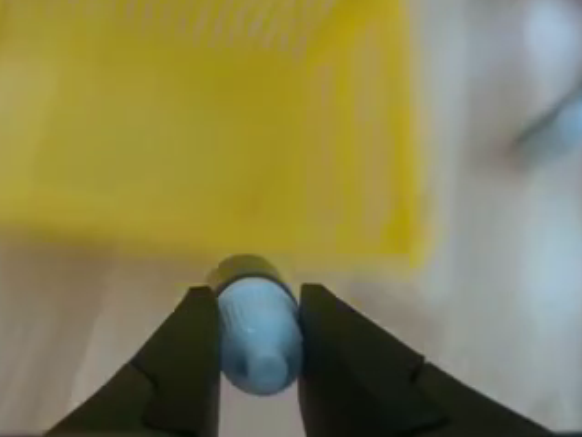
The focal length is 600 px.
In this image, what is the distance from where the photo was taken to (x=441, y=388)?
7.1 cm

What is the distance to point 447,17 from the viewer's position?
0.324 metres

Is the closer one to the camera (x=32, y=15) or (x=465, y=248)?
(x=32, y=15)

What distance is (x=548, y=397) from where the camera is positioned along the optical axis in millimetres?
270

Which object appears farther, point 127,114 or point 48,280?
point 127,114

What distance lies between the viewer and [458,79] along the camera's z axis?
311 millimetres

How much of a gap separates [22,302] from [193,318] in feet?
0.401

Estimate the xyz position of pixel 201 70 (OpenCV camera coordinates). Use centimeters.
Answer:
(-3.7, -6.1, 24.1)

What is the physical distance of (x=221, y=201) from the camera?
227mm

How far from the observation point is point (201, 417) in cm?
6.1

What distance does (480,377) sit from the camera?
0.848ft

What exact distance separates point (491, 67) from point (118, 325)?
237 mm

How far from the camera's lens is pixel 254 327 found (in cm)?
9.2

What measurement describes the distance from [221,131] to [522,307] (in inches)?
6.12

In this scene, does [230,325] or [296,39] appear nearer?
[230,325]

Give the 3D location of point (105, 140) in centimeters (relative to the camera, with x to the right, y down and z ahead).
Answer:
(-6.9, -2.9, 21.3)

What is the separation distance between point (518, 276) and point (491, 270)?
1.5 centimetres

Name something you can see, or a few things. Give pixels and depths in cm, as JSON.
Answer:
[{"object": "small rounded white-capped bottle", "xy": [257, 324], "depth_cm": 9.2}]
